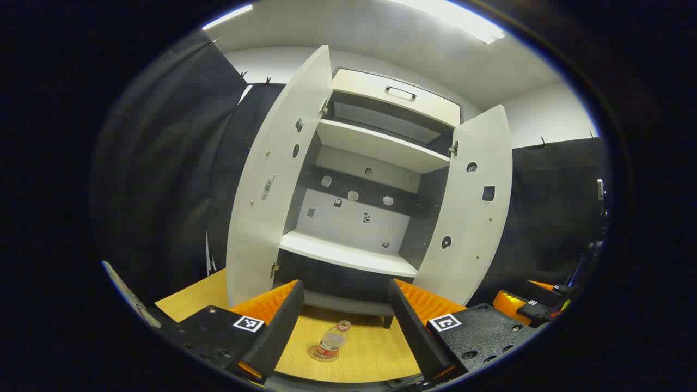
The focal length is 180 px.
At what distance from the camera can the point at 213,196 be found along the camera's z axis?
77.8 cm

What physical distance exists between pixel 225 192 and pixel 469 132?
1195 mm

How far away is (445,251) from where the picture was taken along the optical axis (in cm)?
40.6

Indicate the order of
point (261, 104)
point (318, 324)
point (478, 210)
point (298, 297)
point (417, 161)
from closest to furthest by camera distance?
point (298, 297) < point (478, 210) < point (318, 324) < point (417, 161) < point (261, 104)

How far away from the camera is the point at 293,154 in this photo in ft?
1.289

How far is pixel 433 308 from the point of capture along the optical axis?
0.274 ft

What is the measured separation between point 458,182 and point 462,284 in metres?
0.332

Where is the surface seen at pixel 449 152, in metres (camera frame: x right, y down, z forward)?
(0.374, -0.196, 0.540)

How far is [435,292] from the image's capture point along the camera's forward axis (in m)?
0.357

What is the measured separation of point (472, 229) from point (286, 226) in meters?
0.567

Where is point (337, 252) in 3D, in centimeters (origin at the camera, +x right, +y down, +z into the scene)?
(-3.5, 20.7, 56.2)

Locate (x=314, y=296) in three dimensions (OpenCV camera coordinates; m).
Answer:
(-0.112, 0.378, 0.498)

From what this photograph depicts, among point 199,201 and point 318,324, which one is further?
point 199,201

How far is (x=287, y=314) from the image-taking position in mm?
94

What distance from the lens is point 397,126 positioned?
696 millimetres

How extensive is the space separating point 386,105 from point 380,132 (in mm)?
217

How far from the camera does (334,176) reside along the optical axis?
766 millimetres

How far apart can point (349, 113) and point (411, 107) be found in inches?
11.36

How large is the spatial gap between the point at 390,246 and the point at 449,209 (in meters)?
0.382

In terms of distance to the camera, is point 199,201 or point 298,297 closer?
point 298,297

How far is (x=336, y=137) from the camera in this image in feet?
2.094

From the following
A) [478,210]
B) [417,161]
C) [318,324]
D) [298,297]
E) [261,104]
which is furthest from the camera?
[261,104]

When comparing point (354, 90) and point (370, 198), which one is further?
point (370, 198)
